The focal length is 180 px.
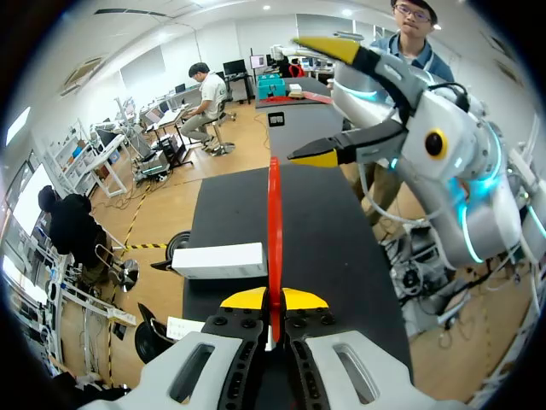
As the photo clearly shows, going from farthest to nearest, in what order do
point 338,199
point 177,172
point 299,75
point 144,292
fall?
point 299,75 > point 177,172 > point 144,292 > point 338,199

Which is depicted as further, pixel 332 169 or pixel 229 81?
pixel 229 81

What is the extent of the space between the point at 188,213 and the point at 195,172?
2.421ft

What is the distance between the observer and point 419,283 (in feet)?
2.95

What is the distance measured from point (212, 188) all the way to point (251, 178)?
19.4cm

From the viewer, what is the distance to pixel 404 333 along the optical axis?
351mm

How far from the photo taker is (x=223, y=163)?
2345 millimetres

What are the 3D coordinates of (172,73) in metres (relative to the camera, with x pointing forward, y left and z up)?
(3.340, 2.946, 3.875)

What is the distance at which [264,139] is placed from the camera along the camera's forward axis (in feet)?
8.79

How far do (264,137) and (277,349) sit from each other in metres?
2.83

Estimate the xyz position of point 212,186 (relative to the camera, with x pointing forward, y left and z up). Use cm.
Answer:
(82.4, 30.8, 11.7)

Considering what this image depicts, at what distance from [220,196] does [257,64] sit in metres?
4.21

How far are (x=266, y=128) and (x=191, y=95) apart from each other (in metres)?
2.69

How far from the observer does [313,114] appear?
5.170 ft

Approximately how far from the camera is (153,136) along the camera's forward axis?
346.3 centimetres

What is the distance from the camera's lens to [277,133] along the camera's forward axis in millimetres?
1734

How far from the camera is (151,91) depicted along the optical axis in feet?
11.58

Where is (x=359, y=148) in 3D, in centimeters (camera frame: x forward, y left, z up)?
(17.2, -8.8, 6.8)

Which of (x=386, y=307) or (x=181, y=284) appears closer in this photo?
(x=386, y=307)

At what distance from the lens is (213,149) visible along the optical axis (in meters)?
2.49

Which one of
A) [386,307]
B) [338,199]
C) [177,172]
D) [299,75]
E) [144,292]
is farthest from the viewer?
[299,75]

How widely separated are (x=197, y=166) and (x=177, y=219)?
37.76 inches
